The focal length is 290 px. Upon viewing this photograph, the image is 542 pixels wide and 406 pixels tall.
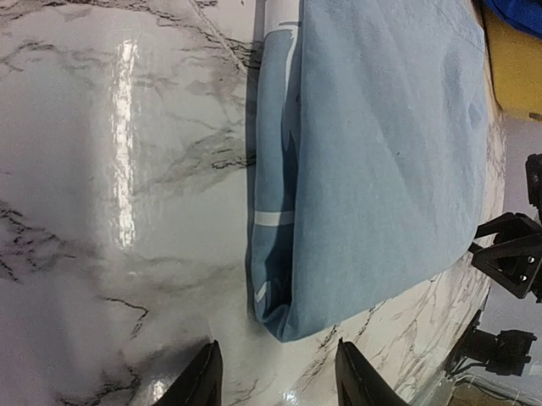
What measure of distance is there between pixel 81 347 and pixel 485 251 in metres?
0.305

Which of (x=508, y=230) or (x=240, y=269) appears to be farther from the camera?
(x=508, y=230)

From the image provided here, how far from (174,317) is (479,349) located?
1.913ft

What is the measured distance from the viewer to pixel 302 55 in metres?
0.084

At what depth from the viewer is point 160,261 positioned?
0.266ft

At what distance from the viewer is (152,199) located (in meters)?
0.077

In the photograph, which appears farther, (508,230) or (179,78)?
(508,230)

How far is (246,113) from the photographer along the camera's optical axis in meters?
0.093

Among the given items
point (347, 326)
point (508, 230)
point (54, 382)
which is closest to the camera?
point (54, 382)

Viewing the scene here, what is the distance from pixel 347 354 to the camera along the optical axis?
79 millimetres

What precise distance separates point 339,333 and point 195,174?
0.383ft

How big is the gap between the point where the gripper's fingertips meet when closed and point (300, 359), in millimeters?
43

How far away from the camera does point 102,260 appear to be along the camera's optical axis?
0.070m

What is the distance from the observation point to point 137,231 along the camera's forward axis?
0.076 m

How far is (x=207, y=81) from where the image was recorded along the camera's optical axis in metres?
0.082

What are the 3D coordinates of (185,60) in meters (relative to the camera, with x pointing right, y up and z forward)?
(-0.028, 0.045, 0.076)

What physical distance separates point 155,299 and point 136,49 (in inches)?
2.97

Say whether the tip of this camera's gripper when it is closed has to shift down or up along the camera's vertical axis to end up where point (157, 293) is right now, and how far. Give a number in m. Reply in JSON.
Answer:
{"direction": "up", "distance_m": 0.026}

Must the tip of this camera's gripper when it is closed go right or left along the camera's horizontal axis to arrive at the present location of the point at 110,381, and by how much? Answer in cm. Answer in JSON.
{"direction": "left", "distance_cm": 5.7}

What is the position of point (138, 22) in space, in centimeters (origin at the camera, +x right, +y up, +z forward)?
(-4.0, 5.5, 6.5)

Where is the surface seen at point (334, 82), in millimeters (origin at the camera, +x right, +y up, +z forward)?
(20, 44, 92)

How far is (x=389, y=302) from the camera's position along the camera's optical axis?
0.177m

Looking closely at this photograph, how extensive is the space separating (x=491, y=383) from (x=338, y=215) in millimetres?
893

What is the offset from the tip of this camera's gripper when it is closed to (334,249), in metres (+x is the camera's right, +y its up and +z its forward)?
(0.020, 0.038, 0.007)

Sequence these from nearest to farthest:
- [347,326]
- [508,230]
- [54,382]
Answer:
[54,382]
[347,326]
[508,230]

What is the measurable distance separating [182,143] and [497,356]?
0.604 meters
